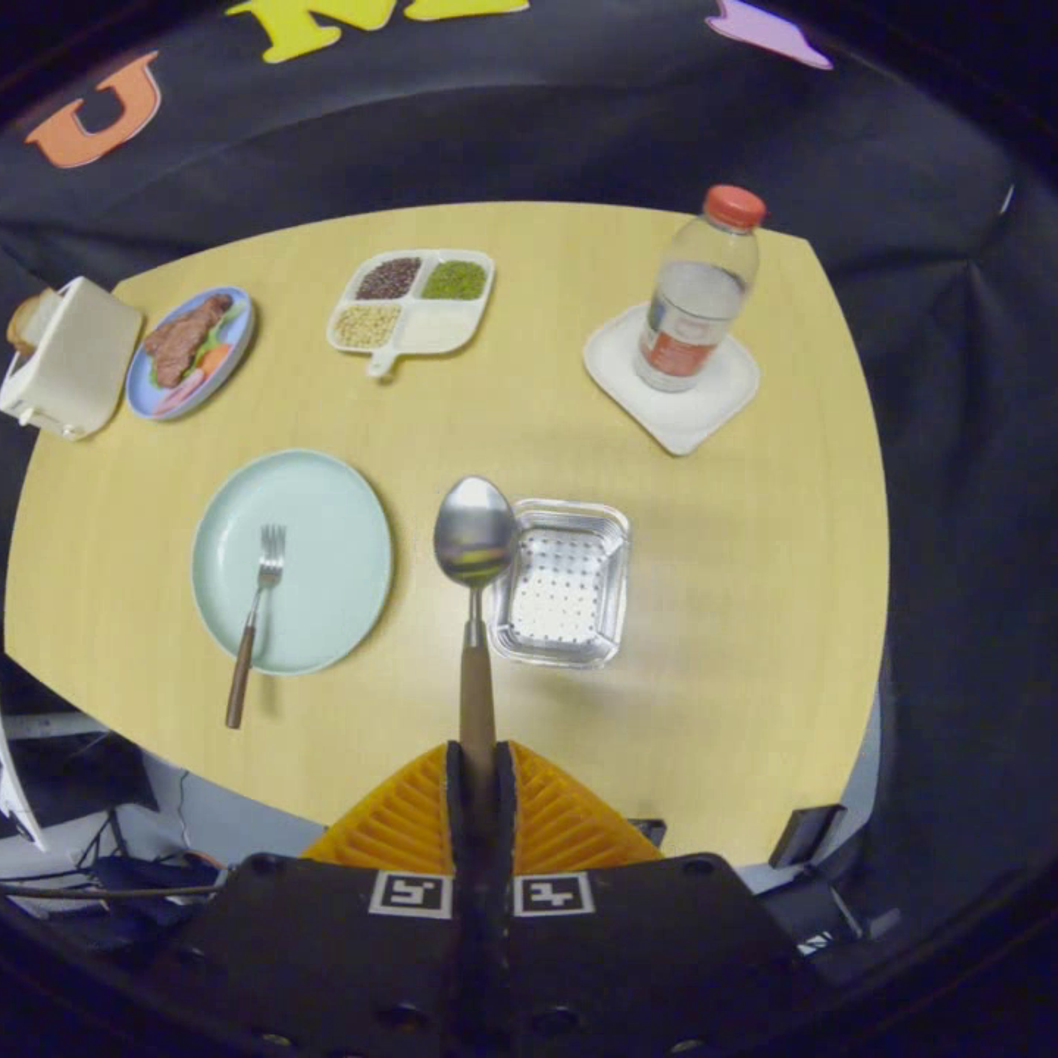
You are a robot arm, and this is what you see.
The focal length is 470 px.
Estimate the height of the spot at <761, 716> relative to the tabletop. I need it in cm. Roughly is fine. 0 cm
